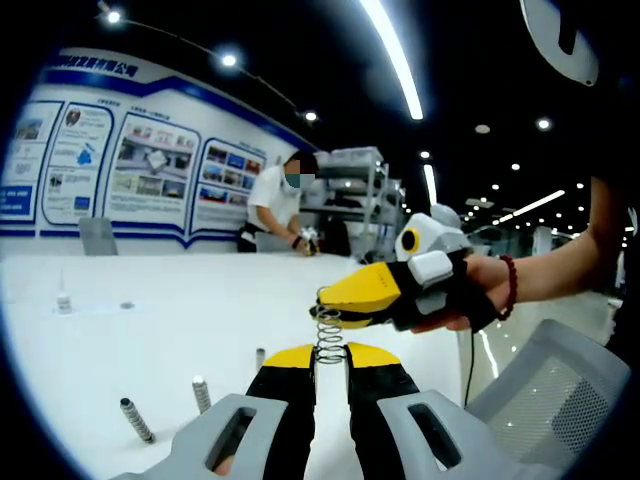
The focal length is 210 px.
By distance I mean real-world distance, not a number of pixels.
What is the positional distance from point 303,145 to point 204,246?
2331 millimetres

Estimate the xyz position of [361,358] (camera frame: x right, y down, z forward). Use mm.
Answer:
(17, 52, 87)

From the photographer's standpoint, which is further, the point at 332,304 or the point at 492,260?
the point at 492,260

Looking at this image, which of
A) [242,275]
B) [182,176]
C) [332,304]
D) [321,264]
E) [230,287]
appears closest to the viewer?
[332,304]

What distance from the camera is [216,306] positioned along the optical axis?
446 millimetres

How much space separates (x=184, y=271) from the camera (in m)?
0.663

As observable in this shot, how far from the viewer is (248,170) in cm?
249.7

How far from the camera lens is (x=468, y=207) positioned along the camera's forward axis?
5.043 m

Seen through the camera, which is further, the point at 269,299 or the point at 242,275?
the point at 242,275

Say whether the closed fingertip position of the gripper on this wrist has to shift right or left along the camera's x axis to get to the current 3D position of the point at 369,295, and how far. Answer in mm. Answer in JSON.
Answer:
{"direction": "right", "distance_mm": 23}

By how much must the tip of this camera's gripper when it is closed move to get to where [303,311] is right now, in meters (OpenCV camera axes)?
(-0.058, 0.110, 0.401)

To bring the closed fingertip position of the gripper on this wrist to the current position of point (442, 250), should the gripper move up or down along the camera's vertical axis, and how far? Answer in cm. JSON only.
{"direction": "up", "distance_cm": 5.3}

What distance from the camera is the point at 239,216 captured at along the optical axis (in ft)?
8.279

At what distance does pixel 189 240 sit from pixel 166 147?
1.043m

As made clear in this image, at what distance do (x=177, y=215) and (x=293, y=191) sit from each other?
4.269ft

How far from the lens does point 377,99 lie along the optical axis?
8.338 ft

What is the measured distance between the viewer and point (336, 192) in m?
4.040

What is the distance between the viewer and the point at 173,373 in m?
0.189

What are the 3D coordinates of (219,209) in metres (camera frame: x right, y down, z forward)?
(-1.241, -0.417, 2.251)

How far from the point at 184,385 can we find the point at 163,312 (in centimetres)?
23.3

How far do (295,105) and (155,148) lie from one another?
7.445 ft

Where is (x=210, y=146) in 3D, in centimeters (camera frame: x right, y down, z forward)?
(-129.0, -111.0, 195.1)

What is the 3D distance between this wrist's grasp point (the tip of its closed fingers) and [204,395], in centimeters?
14.9

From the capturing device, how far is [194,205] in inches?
77.15

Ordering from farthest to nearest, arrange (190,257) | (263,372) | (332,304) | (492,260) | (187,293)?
1. (190,257)
2. (187,293)
3. (492,260)
4. (332,304)
5. (263,372)

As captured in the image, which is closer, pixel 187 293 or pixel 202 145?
pixel 187 293

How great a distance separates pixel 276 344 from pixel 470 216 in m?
6.574
